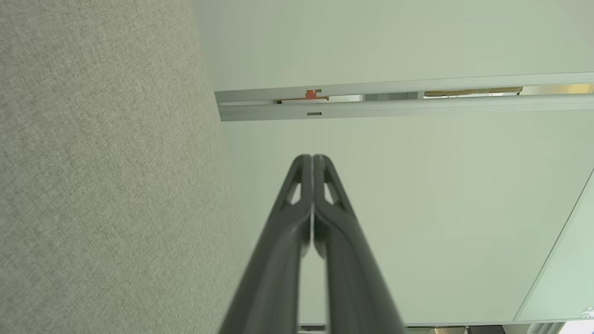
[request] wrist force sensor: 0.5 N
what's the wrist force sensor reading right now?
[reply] the wrist force sensor reads 0.5 N.
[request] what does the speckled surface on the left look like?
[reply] a plain beige-grey, fabric-like surface
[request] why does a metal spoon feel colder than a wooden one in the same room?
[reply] metal conducts heat away from your hand faster than wood does.
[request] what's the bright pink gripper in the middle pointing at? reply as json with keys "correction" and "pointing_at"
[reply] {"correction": "the gripper is dark grey, not bright pink", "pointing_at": "a pale, flat panel"}
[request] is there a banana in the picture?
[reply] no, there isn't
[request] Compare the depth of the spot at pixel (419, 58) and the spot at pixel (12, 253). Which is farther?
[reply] The spot at pixel (419, 58).
